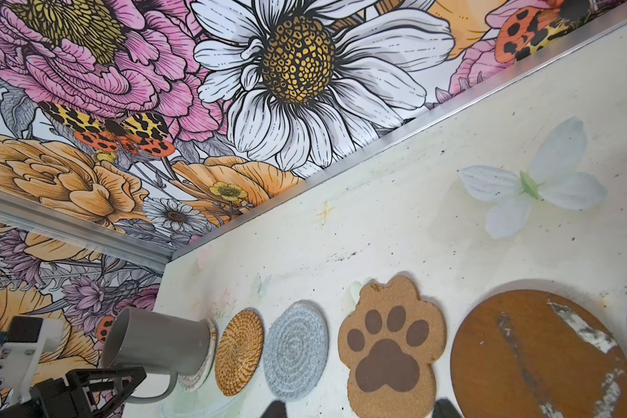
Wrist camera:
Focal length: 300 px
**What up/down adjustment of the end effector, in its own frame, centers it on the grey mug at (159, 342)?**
Go 221 mm down.

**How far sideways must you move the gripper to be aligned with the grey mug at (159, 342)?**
273 mm left or so.

